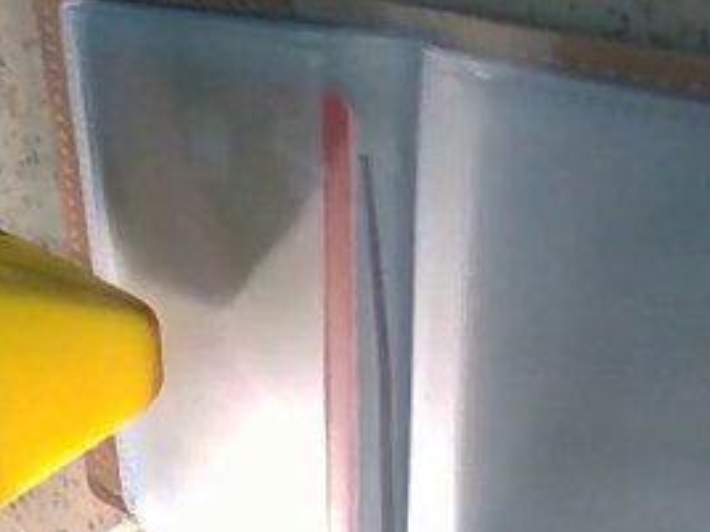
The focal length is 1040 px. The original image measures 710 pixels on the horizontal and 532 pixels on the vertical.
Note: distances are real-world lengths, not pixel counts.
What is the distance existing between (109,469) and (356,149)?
0.114 metres

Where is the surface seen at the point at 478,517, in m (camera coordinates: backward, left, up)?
(-0.130, -0.016, -0.032)

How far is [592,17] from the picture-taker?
113mm

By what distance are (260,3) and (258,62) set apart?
14 mm

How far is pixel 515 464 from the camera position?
0.123 meters

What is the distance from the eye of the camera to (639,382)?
10.8 centimetres

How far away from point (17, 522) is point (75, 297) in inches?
5.77

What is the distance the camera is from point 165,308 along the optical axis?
168 mm

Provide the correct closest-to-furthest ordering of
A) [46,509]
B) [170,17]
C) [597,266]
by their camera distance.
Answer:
[597,266] < [170,17] < [46,509]

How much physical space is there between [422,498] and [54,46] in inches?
4.09

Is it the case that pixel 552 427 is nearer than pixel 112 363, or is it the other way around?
pixel 552 427

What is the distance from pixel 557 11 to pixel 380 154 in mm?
26

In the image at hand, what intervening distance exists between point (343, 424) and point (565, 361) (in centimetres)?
4.1

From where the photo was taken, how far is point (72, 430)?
5.72 inches

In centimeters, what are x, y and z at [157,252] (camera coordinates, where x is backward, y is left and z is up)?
(-16.5, 3.1, 0.2)

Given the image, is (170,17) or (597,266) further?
(170,17)

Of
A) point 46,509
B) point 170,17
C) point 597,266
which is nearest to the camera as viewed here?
point 597,266

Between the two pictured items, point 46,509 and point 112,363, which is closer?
point 112,363

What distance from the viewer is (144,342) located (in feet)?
0.507

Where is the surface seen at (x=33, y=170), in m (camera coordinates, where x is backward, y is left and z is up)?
(-0.207, 0.062, 0.018)

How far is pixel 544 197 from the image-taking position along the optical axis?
0.111 metres

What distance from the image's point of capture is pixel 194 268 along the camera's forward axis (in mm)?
159

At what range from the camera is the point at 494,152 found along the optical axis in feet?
0.377
